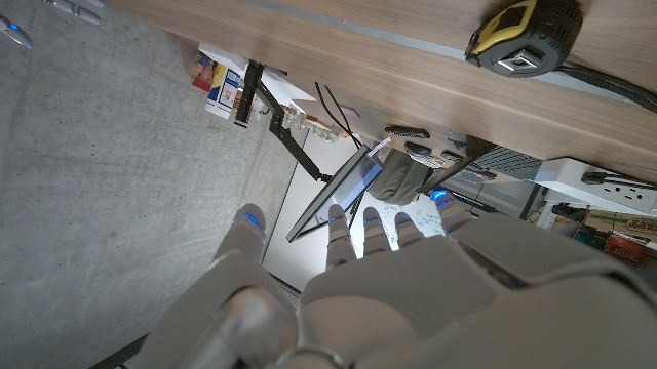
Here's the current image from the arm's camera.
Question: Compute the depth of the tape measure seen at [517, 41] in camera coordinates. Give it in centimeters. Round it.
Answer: about 18 centimeters

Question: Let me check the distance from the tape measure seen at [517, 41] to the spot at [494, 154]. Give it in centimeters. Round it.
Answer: about 53 centimeters

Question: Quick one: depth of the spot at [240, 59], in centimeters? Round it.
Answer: about 75 centimeters

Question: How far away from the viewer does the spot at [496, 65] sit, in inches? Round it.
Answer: about 8 inches

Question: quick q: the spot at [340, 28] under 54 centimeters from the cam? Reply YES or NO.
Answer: YES

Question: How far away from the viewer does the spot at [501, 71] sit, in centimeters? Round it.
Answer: about 22 centimeters

